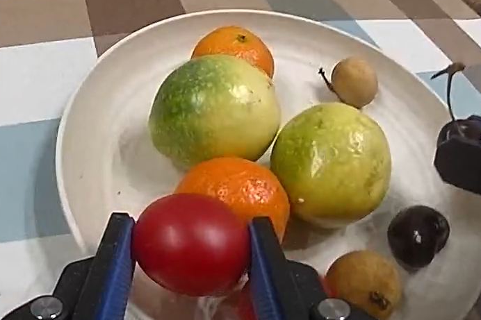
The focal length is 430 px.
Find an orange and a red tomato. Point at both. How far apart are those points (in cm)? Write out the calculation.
Orange: at (242, 184), depth ≈ 15.3 cm
Red tomato: at (192, 246), depth ≈ 11.3 cm
Difference in the image plane ≈ 2.1 cm
Depth difference = 15.3 - 11.3 = 4.0 cm
Total distance = sqrt(difference in the image plane^2 + depth difference^2) = sqrt(2.1^2 + 4.0^2) = 4.5 cm
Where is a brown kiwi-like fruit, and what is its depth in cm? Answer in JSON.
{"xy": [361, 278], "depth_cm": 14.9}
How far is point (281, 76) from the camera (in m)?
0.268
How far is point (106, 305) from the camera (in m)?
0.082
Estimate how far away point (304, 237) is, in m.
0.194
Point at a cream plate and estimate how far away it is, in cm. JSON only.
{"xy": [110, 168], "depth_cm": 20.5}
